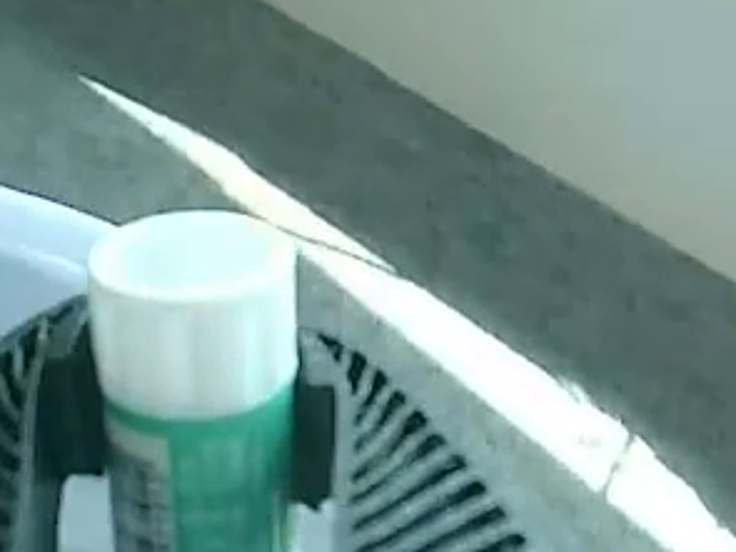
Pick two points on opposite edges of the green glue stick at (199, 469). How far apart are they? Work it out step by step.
Actual size ≈ 1.8 cm
Opposite edges: (112, 471), (291, 467)
Size in the image = √((291 − 112)² + (471 − 467)²) = 179 px
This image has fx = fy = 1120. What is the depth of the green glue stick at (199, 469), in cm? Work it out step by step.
Depth = focal length × actual size ÷ size in the image = 1120 × 1.8 ÷ 179 = 11.3 cm
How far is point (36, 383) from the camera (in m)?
0.109
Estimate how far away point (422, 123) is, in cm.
57.4
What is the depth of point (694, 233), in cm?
52.1
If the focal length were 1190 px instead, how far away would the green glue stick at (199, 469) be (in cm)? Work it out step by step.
Depth = focal length × actual size ÷ size in the image = 1190 × 1.8 ÷ 179 = 12.0 cm
